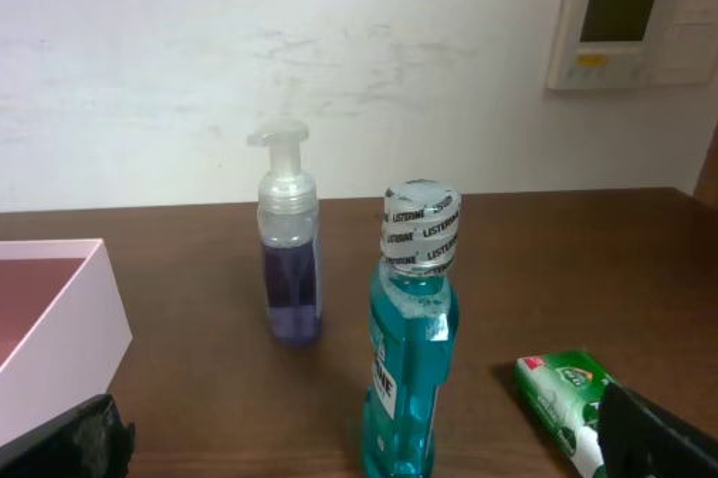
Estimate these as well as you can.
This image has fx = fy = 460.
how far away is the blue mouthwash bottle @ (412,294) from the gripper's fingertips in x, y and z? use m and camera axes x right, y forward, z up, measuring from the fingertips. (0.030, 0.095, 0.017)
what's the x/y/z offset of the green packet from the fingertips in m? camera axes: x right, y forward, z up (0.141, 0.198, -0.047)
